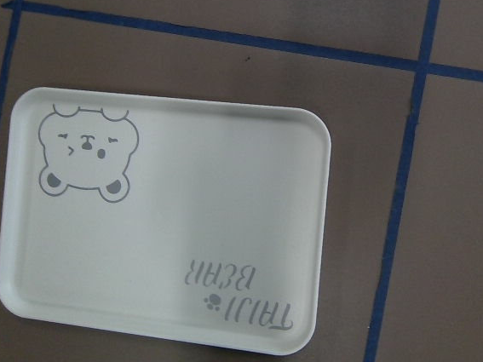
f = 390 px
Prompt: Tell me if the tray would slide into a 0.22 m opening without touching the sides. (Y/N)
Response: N.

Prompt: What's the distance to the tray from the camera position, in m? Leave out the unit.
Response: 0.386

